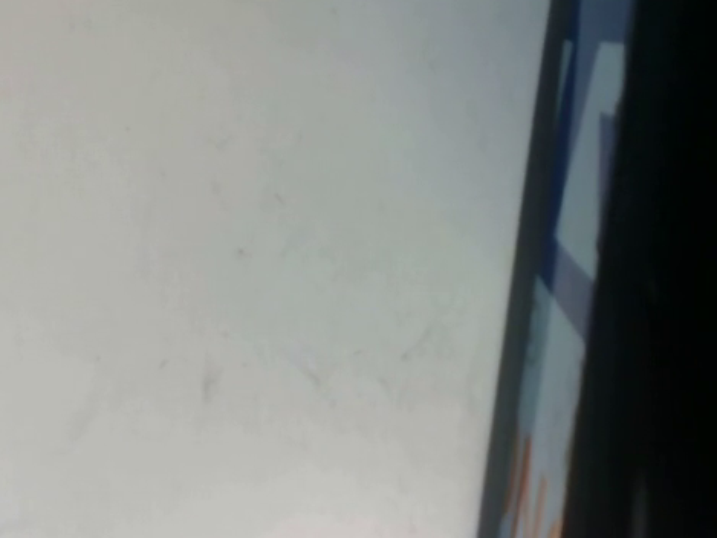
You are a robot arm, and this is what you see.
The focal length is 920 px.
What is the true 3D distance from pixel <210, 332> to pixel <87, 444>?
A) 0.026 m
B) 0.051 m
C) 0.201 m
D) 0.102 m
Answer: A)
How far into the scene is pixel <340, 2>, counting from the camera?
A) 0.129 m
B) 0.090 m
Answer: A)
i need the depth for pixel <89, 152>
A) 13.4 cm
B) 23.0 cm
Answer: A)
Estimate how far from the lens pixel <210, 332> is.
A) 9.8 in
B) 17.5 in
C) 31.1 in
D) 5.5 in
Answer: D)
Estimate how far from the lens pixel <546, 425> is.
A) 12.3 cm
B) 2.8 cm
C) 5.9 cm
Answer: A)
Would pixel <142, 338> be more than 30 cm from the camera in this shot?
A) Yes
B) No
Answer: B)
